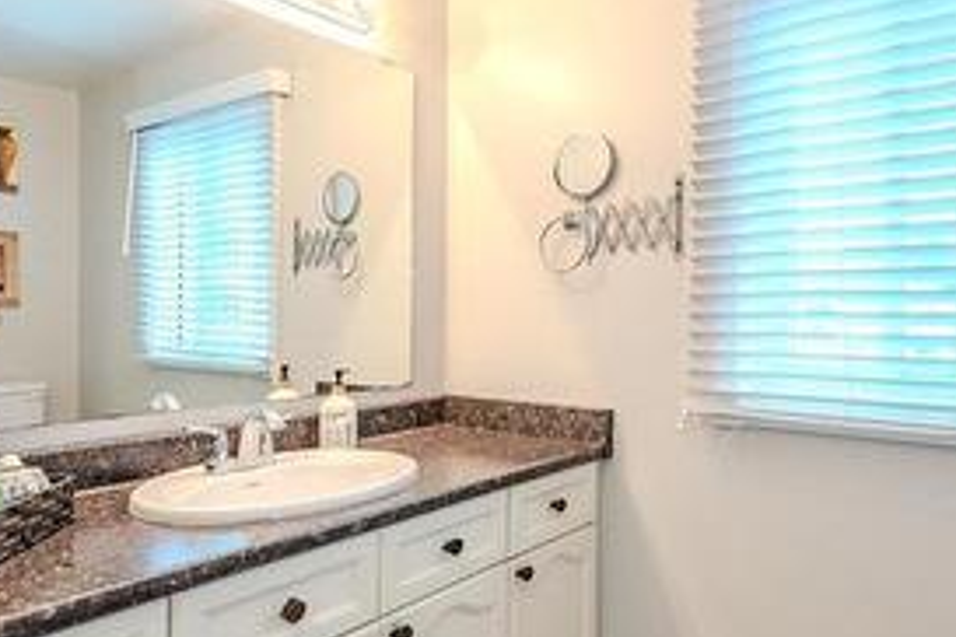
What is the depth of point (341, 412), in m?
1.761
